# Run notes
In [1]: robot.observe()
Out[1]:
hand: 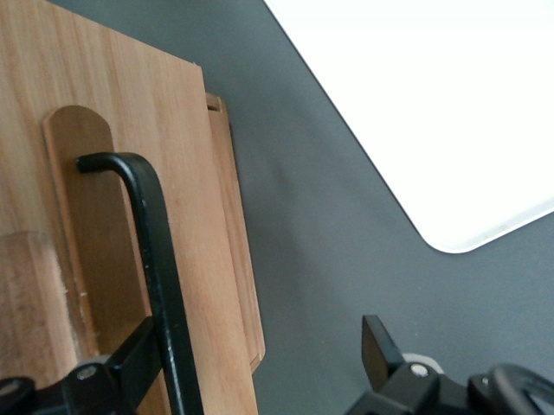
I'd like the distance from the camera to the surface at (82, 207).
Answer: It's about 140 millimetres away.
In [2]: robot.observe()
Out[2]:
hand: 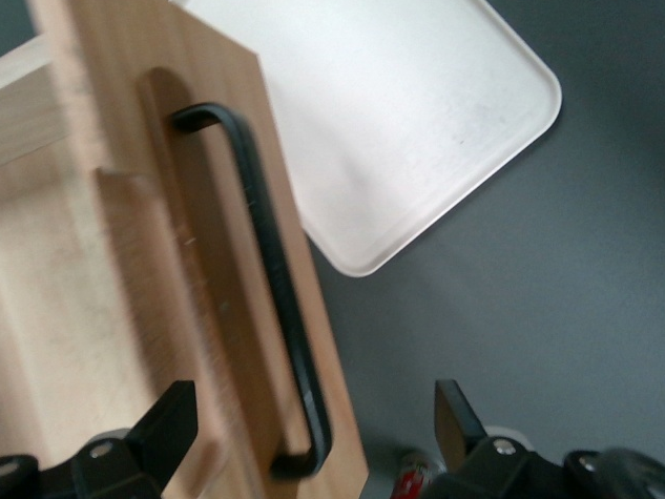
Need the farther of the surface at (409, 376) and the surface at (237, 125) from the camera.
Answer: My answer is the surface at (409, 376).
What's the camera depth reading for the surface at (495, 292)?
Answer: Roughly 397 millimetres.
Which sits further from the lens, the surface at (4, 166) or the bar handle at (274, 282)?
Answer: The surface at (4, 166) is farther.
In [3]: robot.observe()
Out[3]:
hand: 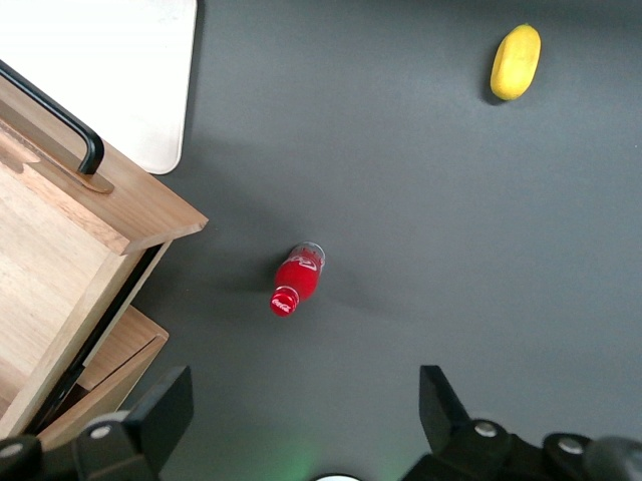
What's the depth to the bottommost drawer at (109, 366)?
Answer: That's 509 millimetres.
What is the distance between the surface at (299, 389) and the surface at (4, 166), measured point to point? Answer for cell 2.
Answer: Approximately 268 millimetres.
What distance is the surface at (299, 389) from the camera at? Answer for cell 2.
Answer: 176 millimetres or so.
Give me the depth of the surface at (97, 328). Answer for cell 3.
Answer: Looks like 364 millimetres.
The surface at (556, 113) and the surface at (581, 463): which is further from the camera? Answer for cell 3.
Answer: The surface at (556, 113), by depth.
